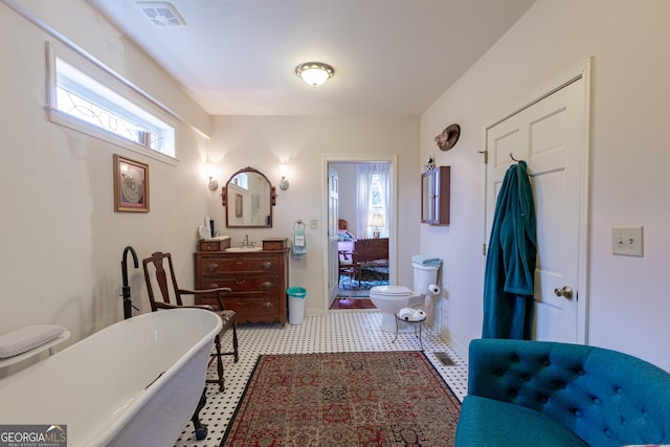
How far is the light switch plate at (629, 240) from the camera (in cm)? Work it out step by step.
Endpoints: (611, 242), (643, 242)
True size ≈ 13.0 cm
Size in the image = 643 - 611 = 32 px
Focal length ≈ 270 px
Depth = focal length * true size / size in the image = 270 * 13.0 / 32 = 109.7 cm
